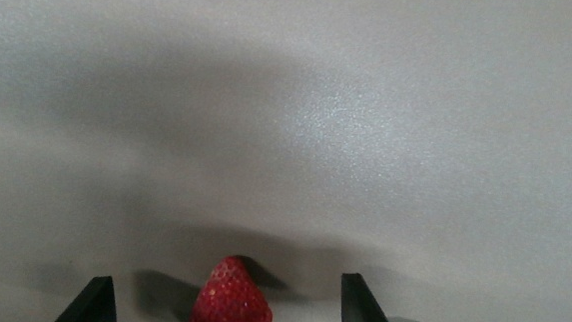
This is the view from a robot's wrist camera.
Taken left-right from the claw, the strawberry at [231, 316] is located 0.002 m to the right.
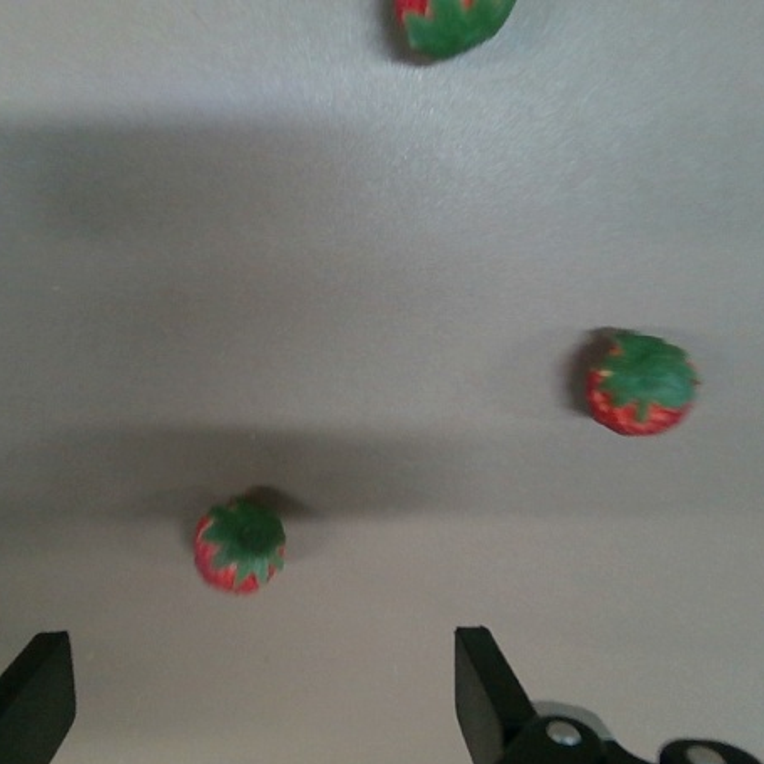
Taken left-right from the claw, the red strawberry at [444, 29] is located 0.046 m to the right.
